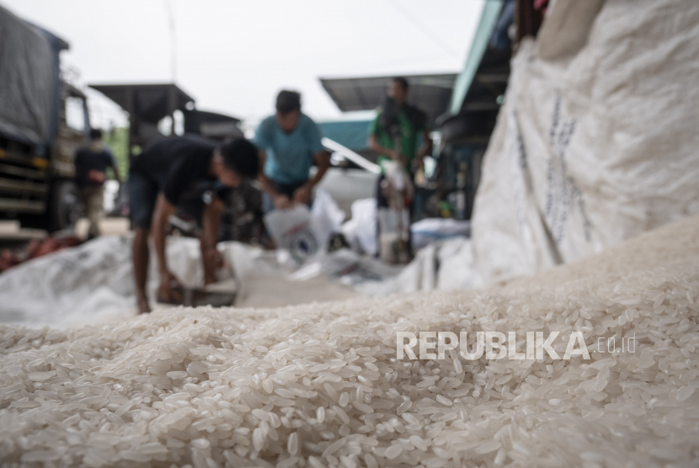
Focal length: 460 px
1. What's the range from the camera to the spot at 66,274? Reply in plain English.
3.61 m.
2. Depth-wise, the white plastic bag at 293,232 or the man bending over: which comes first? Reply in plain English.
The man bending over, by the look of it.
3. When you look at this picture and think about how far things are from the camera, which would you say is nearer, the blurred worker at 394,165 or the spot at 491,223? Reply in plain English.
The spot at 491,223 is closest.
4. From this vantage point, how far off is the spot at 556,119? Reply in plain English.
Close to 2.32 m.
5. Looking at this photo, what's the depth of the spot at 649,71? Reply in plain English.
Approximately 1.90 m.
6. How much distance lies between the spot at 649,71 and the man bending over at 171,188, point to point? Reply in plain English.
Around 2.64 m.
